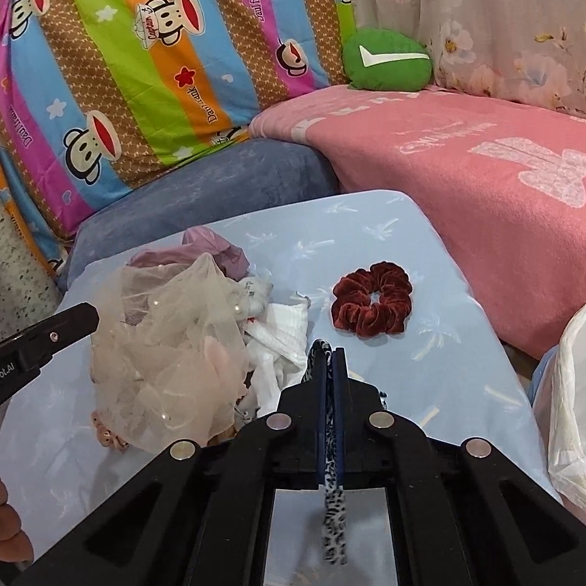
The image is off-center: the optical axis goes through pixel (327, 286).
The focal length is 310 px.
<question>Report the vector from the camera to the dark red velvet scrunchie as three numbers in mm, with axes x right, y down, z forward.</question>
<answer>[20, 22, 259]</answer>
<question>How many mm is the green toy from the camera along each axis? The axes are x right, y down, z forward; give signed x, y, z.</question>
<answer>[197, -868, 928]</answer>
